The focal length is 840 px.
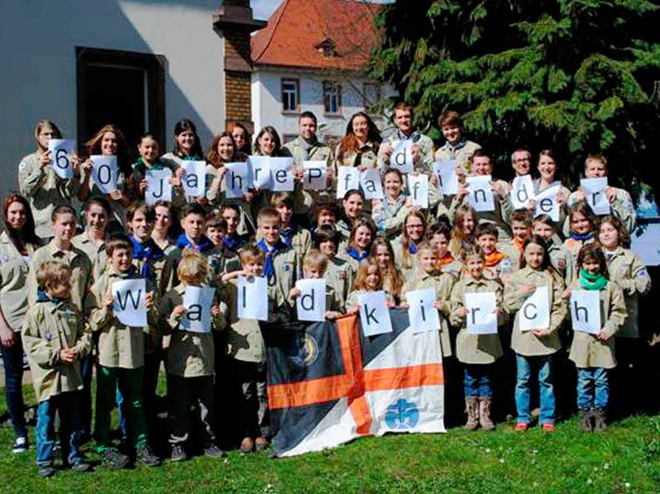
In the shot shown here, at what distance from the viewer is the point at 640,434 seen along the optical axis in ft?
23.7

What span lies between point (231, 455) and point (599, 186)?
436cm

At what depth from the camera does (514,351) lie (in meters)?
7.71

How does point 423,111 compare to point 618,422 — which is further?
point 423,111

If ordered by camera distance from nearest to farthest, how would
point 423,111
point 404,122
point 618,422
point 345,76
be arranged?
point 618,422 < point 404,122 < point 423,111 < point 345,76

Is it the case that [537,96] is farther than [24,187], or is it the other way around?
[537,96]

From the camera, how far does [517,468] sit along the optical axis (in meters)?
6.41

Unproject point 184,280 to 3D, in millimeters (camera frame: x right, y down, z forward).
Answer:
(-1187, 274, 6863)

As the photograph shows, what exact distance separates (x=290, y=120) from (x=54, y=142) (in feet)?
135

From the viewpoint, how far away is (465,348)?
751 centimetres

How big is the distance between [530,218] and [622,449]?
8.03 feet

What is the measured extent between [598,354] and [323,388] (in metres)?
2.41

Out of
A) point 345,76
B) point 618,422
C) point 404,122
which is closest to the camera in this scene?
point 618,422

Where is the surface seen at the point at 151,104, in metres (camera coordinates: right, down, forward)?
(-2.84, -2.27, 13.35)

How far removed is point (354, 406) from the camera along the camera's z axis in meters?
7.45

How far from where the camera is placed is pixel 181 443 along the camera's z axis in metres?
6.89

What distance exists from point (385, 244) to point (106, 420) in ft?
9.36

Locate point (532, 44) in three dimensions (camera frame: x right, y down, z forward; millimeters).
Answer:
(2489, -2493, 10352)

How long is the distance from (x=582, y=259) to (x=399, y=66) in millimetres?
5352

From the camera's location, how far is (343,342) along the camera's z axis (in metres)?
7.45

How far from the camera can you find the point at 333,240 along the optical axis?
7.79 meters

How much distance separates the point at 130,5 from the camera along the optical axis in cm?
1301
